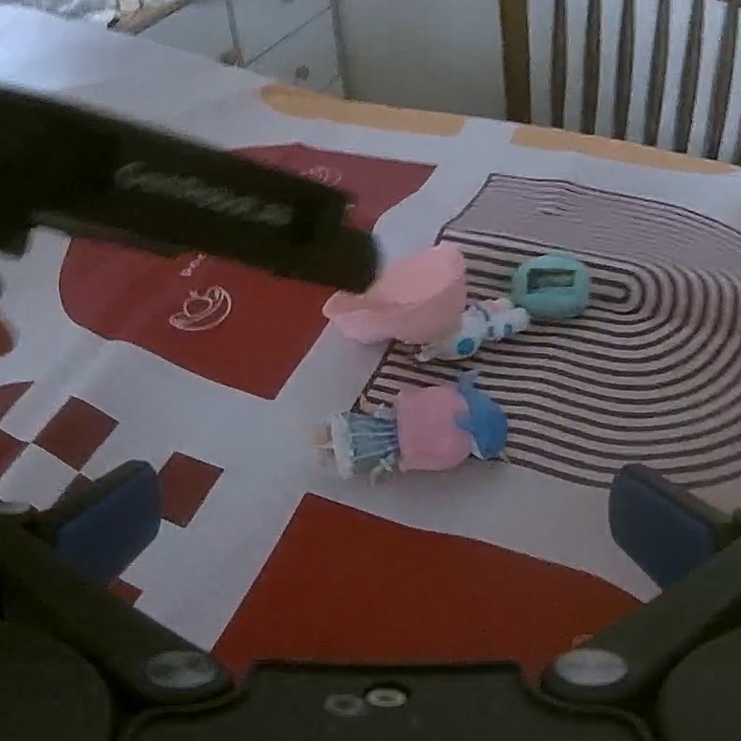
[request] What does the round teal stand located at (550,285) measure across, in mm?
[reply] Approximately 40 mm.
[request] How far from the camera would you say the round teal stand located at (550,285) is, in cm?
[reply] It's about 32.9 cm away.
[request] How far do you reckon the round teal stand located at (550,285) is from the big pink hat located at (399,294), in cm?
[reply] Best guess: 7.4 cm.
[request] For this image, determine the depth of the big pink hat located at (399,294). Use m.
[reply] Estimated at 0.322 m.
